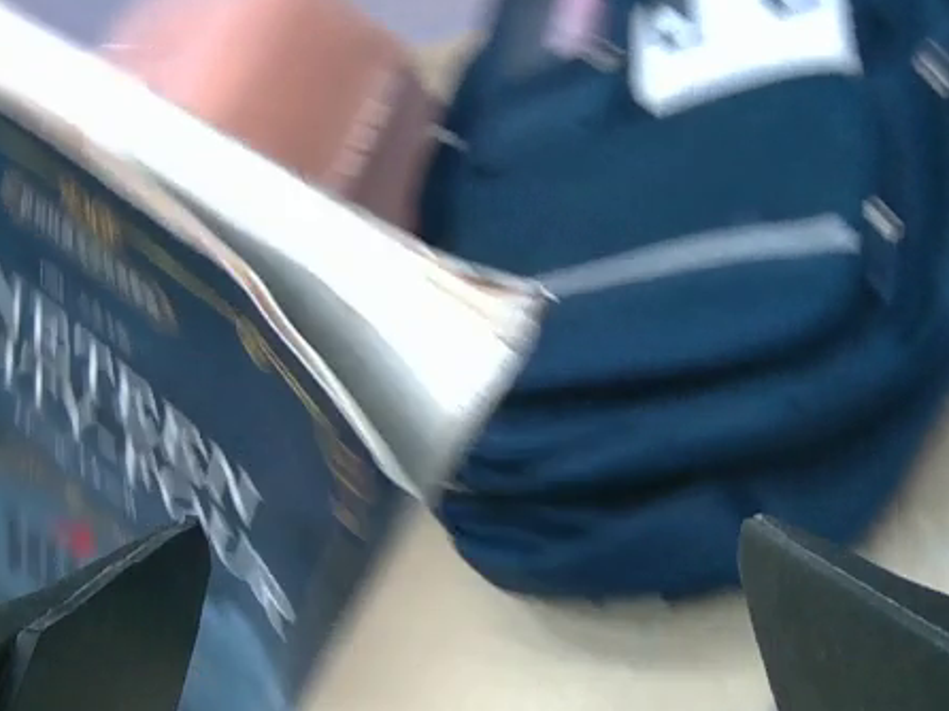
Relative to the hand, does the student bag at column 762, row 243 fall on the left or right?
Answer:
right
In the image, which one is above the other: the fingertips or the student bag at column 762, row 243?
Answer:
The student bag at column 762, row 243
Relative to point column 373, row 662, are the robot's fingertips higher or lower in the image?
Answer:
Higher
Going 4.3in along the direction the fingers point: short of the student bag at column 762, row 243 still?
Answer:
Yes
